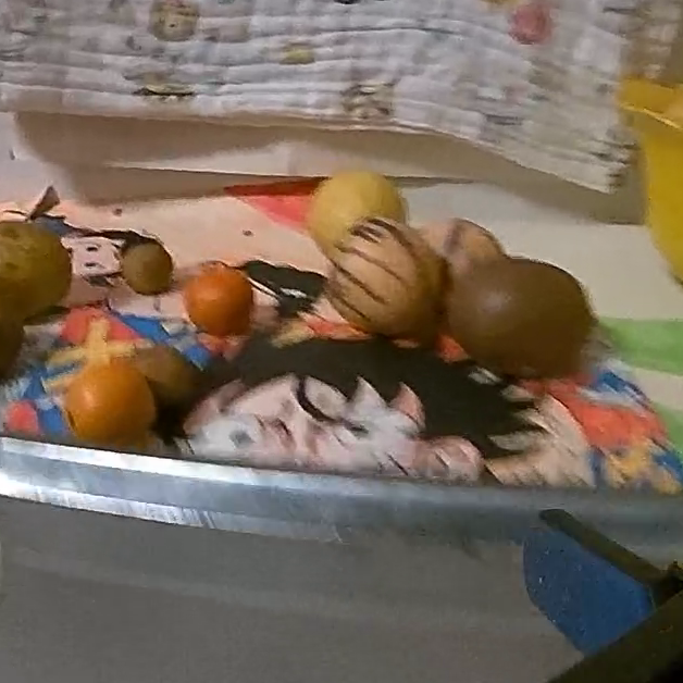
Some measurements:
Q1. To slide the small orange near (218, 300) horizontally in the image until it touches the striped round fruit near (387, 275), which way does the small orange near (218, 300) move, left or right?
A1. Right.

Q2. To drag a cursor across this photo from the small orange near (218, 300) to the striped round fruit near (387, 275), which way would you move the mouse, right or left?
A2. Right.

